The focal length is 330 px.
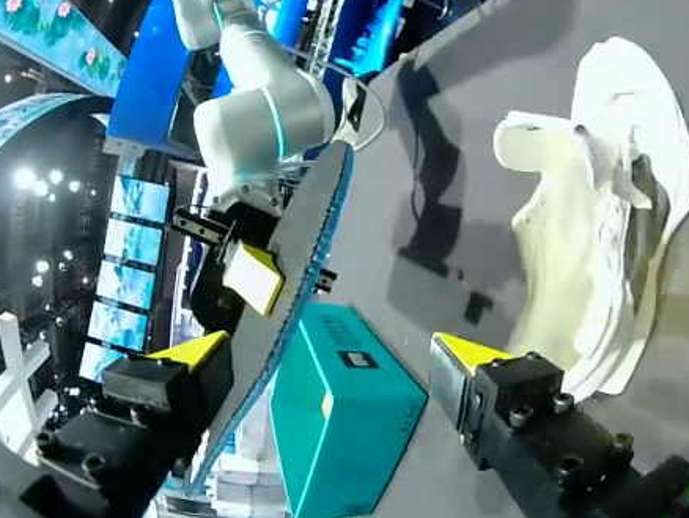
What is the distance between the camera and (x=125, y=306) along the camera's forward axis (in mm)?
5799

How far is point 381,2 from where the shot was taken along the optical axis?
6.622ft

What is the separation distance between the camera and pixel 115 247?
5.533 m

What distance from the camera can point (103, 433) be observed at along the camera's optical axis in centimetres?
4.8

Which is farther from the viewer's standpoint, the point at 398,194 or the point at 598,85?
the point at 398,194

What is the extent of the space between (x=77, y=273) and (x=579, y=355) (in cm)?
747.9

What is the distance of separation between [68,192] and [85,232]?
1077 mm

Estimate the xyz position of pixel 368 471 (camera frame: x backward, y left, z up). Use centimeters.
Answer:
(-43.6, -3.6, -32.9)

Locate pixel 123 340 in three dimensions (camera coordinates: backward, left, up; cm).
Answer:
(-588.5, 471.1, -190.9)

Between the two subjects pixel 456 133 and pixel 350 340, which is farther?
pixel 350 340

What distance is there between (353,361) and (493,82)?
45.7 centimetres

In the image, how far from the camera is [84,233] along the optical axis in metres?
5.145

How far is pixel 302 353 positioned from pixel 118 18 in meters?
6.253

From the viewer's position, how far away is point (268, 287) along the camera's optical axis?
15.5cm

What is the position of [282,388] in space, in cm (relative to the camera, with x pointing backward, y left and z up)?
(-76.4, 15.0, -31.8)

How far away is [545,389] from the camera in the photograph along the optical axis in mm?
67

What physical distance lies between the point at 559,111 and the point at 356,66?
2.230 metres

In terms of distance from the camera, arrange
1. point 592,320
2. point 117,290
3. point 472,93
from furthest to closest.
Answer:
point 117,290 → point 472,93 → point 592,320

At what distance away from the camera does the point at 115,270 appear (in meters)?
5.616

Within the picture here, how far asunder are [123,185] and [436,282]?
22.144 ft

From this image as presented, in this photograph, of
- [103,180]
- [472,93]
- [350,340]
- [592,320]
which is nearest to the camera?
[592,320]

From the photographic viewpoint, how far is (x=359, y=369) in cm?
47.5

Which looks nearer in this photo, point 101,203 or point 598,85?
point 598,85
